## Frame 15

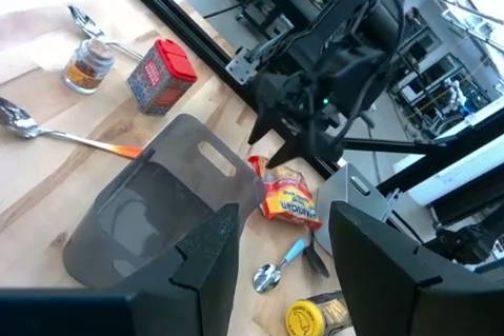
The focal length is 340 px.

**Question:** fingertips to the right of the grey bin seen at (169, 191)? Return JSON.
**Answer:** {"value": true}

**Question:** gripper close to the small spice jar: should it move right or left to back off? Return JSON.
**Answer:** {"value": "right"}

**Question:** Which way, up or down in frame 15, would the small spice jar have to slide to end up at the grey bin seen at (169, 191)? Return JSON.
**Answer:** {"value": "down"}

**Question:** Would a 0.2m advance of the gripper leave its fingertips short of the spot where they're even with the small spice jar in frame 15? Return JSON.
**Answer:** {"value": true}

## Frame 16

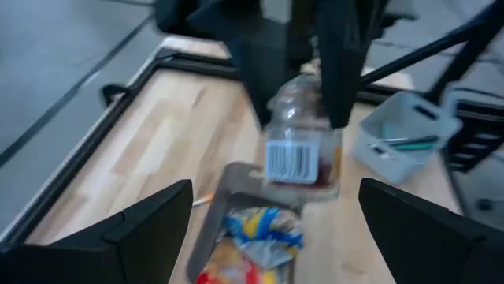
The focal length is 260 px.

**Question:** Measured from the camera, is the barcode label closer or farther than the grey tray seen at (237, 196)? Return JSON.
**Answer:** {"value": "closer"}

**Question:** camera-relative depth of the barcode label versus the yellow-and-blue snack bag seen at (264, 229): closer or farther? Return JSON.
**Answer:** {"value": "closer"}

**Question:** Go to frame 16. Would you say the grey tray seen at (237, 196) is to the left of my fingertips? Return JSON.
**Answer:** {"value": true}

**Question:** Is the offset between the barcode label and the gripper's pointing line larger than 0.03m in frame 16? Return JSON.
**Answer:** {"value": false}

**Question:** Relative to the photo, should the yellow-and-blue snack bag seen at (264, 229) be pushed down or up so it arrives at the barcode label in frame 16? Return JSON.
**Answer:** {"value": "up"}

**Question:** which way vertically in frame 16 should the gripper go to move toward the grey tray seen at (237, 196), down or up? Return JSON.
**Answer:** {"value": "down"}

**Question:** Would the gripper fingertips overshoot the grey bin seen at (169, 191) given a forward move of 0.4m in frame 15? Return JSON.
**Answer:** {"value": true}

